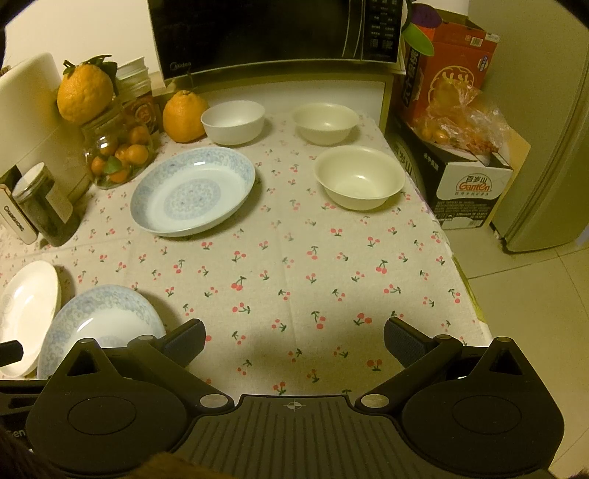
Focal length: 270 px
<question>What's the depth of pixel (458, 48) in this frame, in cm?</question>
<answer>43.0cm</answer>
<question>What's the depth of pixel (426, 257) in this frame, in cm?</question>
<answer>28.7cm</answer>
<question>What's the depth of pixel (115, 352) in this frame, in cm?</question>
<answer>7.5cm</answer>
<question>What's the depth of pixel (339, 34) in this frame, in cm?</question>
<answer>35.8cm</answer>
